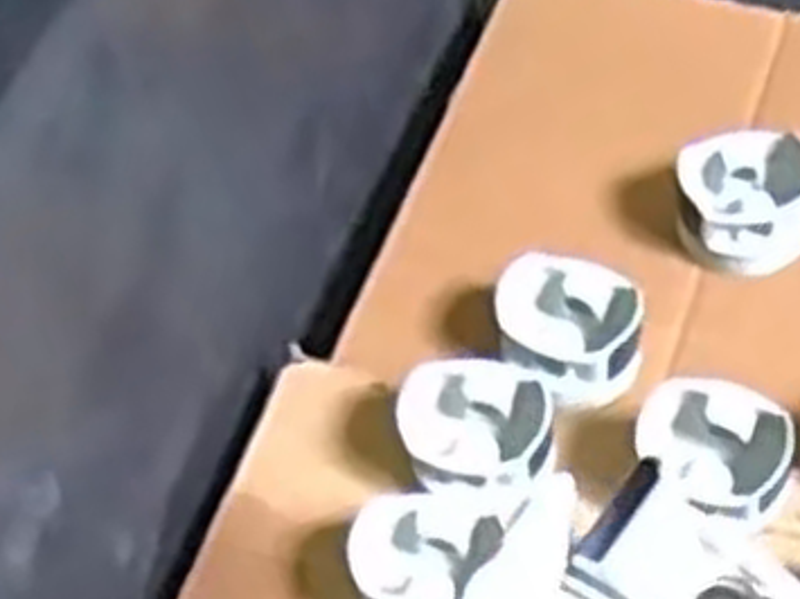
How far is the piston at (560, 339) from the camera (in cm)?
90.3
